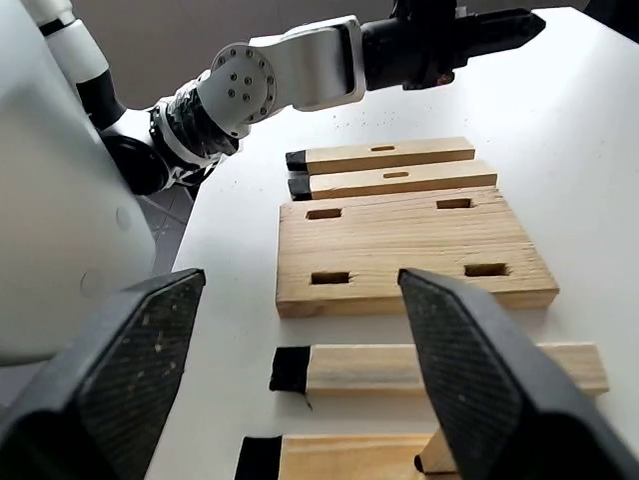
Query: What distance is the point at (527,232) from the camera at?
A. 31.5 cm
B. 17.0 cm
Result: A
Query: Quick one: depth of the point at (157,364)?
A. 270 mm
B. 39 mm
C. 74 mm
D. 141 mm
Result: C
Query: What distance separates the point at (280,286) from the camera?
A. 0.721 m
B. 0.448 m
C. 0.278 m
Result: C
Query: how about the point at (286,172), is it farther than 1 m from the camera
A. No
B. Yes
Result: A
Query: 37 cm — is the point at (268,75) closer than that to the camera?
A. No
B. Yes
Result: B
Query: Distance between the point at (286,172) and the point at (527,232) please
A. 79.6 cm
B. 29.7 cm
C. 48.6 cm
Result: B
